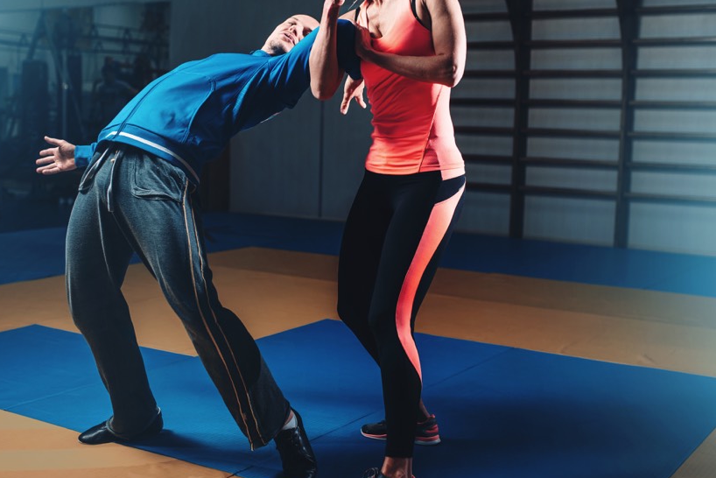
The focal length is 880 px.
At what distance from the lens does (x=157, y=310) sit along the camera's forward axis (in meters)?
4.27

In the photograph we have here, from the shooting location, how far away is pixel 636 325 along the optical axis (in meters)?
4.19

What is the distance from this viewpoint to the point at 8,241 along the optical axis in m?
6.18

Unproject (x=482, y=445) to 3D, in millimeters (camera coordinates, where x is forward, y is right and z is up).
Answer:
(2602, 361, -599)

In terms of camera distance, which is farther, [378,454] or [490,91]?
[490,91]

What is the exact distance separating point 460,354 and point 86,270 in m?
1.76

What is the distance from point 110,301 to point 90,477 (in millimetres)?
464

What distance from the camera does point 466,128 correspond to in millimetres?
7229

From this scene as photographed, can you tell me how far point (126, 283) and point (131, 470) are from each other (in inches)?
109

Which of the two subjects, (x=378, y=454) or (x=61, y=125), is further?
(x=61, y=125)

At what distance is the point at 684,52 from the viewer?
21.1ft

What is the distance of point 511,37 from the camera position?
23.2ft

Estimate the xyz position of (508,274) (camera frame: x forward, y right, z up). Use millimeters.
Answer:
(5497, 930, -217)

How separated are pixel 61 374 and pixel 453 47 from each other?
1.97 m

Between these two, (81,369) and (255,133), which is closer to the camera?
(81,369)

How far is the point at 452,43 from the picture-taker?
201cm

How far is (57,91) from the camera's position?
8.98 m

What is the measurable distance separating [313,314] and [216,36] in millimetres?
4854

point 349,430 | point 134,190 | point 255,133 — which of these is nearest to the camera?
point 134,190

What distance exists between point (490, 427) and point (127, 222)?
130 centimetres

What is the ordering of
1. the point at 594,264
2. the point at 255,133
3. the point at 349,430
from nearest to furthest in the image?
the point at 349,430 → the point at 594,264 → the point at 255,133

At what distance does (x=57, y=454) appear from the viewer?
2393mm

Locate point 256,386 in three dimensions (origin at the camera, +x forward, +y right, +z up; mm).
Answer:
(2245, -262, -377)
